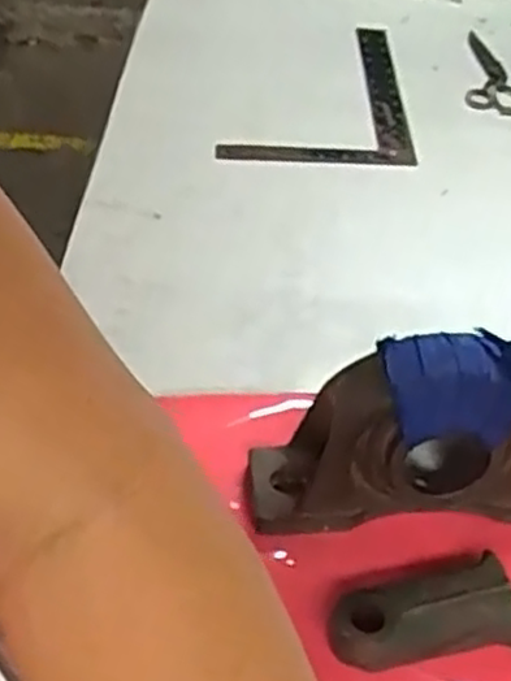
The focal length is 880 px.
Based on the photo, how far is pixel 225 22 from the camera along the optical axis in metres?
1.19

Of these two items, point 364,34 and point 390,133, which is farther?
point 364,34

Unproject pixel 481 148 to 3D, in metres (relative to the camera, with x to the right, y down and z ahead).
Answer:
(0.249, -0.211, 0.983)

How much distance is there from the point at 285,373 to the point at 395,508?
0.24m

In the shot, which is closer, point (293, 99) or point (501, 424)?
point (501, 424)

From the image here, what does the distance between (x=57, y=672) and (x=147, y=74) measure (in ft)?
3.57

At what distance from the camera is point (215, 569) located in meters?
0.26

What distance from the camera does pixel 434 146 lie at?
40.49 inches

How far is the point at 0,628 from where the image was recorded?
25.4 cm

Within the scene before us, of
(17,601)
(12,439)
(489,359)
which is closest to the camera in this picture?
(12,439)

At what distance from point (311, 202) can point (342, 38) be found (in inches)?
8.84

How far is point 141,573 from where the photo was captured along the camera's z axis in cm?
24.6

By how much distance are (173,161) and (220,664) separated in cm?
105.0

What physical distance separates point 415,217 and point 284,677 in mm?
716

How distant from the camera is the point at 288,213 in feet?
3.65

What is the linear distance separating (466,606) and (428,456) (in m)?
0.09

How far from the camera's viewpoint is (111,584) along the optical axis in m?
0.24

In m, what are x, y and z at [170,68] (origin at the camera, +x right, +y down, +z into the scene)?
(-0.115, -0.372, 1.226)

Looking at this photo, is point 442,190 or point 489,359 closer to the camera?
point 489,359

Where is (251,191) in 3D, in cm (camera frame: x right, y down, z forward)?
(-0.5, -18.9, 113.2)

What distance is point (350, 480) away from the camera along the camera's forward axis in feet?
1.74

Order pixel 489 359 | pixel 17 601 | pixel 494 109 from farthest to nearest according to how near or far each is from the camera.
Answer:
pixel 494 109 → pixel 489 359 → pixel 17 601

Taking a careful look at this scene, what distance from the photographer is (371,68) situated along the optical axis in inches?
42.01
